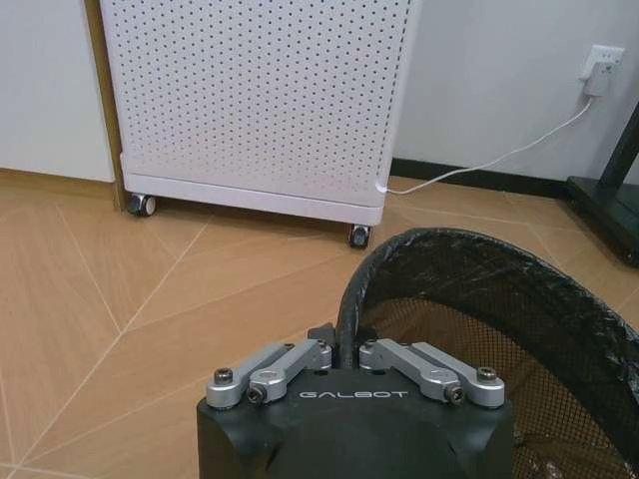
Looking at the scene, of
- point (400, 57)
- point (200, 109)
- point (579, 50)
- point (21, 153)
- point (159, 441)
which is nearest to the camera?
point (159, 441)

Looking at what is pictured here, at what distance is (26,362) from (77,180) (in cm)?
48.6

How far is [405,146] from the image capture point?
4.025 feet

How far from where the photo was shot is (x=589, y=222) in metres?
1.106

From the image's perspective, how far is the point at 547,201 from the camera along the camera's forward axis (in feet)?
4.004

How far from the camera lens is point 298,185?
79.2cm

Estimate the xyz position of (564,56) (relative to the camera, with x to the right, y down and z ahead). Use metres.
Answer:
(0.658, -0.513, 1.052)

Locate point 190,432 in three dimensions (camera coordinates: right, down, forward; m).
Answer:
(-0.150, 0.214, 0.446)

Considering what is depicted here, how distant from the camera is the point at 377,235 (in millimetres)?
914

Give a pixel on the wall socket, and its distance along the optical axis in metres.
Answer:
[600,66], 1.028 metres

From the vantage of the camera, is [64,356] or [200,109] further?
[200,109]

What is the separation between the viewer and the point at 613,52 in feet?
3.371

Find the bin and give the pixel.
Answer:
(519, 319)

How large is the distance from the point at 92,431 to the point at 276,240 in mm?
488

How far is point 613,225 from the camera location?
0.927 m

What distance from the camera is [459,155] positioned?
4.004 feet

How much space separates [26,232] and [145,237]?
22.4 centimetres

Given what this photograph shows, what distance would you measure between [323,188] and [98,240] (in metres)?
0.456

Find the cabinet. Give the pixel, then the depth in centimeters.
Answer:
(260, 100), 71.7 centimeters
